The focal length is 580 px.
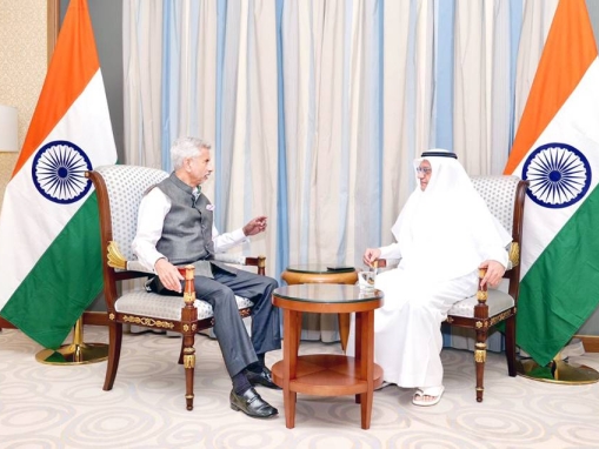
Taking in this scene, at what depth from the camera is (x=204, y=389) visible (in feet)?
9.77

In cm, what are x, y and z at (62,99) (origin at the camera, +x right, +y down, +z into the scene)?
(-147, -78, 361)

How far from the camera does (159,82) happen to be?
4063 mm

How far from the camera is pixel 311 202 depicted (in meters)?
3.90

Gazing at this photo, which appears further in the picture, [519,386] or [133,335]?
[133,335]

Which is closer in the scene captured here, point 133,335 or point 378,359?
point 378,359

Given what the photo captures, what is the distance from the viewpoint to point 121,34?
4.20m

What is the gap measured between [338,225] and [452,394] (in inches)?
54.5

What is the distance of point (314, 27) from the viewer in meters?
3.85

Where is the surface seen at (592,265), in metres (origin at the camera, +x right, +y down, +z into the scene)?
(1.64, 0.23, 3.21)

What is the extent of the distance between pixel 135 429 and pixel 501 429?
1.55 meters

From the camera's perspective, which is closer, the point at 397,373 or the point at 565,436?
the point at 565,436

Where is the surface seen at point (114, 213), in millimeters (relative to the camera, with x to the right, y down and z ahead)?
(-969, -59, 3053)

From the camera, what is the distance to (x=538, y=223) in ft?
10.8

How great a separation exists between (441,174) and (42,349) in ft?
8.88

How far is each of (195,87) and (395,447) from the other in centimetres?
278

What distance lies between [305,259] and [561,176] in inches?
66.1

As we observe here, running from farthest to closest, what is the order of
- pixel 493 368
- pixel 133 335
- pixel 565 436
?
1. pixel 133 335
2. pixel 493 368
3. pixel 565 436

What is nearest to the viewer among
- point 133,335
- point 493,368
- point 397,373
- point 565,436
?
point 565,436

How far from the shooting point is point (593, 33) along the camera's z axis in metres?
3.56

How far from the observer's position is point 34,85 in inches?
166

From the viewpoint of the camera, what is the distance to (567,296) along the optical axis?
324 cm

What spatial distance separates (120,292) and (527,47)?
3.23m
